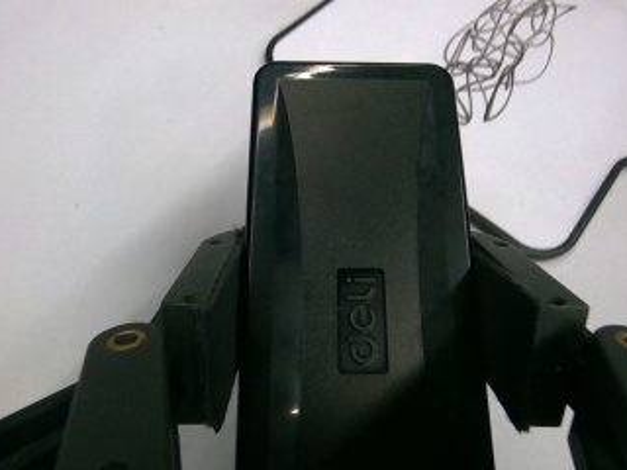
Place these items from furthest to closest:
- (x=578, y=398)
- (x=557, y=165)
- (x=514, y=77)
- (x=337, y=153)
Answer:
(x=514, y=77), (x=557, y=165), (x=337, y=153), (x=578, y=398)

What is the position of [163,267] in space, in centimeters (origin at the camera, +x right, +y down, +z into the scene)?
(-5.7, 1.2, 16.2)

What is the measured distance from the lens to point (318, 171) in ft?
0.278

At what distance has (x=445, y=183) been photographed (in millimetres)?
86

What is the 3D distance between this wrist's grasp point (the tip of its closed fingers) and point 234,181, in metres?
0.083

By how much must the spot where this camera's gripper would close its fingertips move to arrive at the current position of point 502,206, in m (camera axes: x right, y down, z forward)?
(0.068, -0.019, 0.062)

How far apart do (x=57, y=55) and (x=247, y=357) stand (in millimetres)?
197

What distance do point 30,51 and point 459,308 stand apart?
0.739 ft

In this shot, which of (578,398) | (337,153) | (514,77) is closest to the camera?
(578,398)

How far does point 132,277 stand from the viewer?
0.523 ft

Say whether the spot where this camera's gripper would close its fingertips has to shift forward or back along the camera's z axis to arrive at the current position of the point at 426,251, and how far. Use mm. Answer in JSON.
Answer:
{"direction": "back", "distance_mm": 32}

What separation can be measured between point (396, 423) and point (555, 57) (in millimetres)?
216

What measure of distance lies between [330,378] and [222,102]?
0.154m

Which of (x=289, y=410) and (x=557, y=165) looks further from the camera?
(x=557, y=165)

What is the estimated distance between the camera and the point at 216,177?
178 millimetres

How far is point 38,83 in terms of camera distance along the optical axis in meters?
0.193

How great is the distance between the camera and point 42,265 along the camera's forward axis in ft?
0.523

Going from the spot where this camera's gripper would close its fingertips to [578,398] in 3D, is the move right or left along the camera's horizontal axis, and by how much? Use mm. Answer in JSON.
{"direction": "right", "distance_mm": 29}

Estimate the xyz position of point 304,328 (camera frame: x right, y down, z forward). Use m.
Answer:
(-0.002, 0.017, 0.077)

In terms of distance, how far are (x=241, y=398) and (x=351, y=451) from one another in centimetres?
2.1

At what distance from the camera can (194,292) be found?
0.222 ft

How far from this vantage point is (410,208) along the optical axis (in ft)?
0.274

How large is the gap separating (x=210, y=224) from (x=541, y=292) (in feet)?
0.423

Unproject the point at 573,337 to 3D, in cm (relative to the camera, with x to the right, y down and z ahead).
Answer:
(3.9, 1.6, 6.4)

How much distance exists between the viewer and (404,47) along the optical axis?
21.1cm

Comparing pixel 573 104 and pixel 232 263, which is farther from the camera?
pixel 573 104
